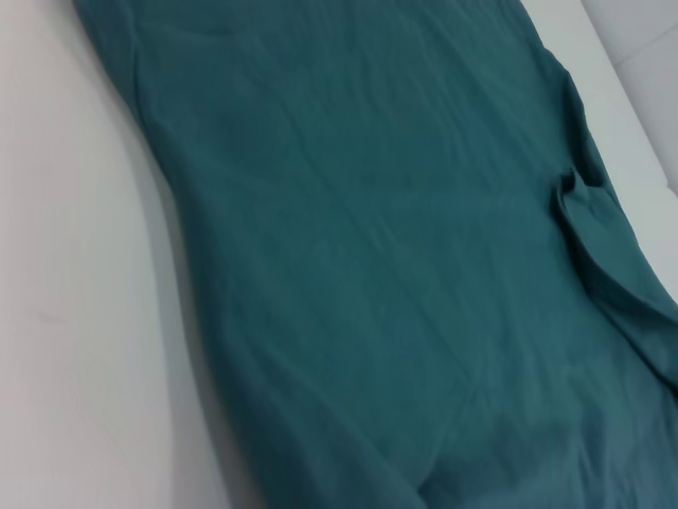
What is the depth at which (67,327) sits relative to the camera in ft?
0.612

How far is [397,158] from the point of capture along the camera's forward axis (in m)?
0.352

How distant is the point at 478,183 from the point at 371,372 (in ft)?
0.623

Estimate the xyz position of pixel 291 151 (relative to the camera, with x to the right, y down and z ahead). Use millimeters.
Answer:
(-18, -48, 287)

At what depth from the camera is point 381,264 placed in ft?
0.979

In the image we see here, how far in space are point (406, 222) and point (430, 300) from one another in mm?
43

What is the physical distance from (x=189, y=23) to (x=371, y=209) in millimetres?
116

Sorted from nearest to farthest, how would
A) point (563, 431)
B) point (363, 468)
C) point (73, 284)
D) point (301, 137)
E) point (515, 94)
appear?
point (73, 284)
point (363, 468)
point (301, 137)
point (563, 431)
point (515, 94)

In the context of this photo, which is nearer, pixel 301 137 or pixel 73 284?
pixel 73 284

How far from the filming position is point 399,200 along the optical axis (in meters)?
0.333

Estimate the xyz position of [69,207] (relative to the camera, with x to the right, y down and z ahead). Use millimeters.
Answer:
(-82, -16, 203)

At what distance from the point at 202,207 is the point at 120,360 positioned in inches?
2.50

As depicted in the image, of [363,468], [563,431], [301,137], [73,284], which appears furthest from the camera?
[563,431]

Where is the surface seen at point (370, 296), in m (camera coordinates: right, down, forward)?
(0.017, 0.016, 0.281)

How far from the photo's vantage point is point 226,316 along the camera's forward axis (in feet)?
0.718

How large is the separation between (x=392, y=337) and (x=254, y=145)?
101mm

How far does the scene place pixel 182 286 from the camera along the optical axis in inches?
8.72

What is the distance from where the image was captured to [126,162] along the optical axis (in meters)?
0.228

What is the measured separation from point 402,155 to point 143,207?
0.568 feet

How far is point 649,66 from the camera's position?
897mm

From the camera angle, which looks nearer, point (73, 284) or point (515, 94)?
point (73, 284)

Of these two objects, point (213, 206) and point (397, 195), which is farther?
point (397, 195)

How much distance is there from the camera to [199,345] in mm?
216
